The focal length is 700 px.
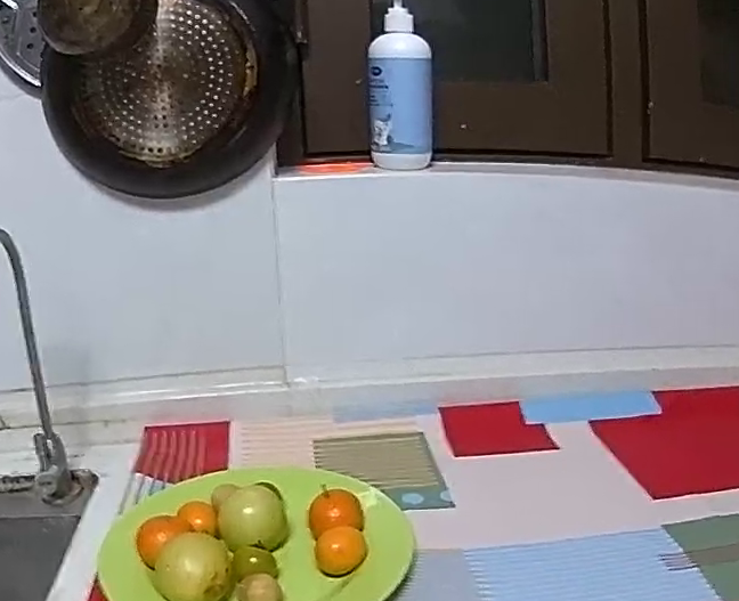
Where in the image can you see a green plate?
[376, 573]

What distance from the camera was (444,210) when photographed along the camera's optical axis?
2.206 ft

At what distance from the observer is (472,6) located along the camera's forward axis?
70.2 centimetres

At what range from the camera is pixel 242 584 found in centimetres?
40.1

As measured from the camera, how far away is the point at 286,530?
0.494m

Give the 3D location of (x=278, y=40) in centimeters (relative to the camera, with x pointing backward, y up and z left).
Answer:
(-59.2, 23.4, 7.5)

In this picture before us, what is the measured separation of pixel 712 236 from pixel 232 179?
511mm

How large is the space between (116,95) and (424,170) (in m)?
0.293

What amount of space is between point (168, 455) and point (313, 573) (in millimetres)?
229

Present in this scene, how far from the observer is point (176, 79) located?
565 millimetres

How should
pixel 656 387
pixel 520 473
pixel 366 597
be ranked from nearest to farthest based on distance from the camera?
pixel 366 597 → pixel 520 473 → pixel 656 387

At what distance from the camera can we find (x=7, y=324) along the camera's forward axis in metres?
0.637

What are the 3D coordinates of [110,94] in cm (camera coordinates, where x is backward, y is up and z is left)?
(-56.0, 18.6, 21.6)

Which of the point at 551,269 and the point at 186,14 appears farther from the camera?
the point at 551,269

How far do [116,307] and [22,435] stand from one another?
0.169 m

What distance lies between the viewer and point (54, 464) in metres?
0.569

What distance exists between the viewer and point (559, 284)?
27.85 inches

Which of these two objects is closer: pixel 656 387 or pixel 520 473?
pixel 520 473

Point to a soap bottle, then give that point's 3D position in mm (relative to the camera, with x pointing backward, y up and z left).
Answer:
[402,88], at (-645, 202, -33)
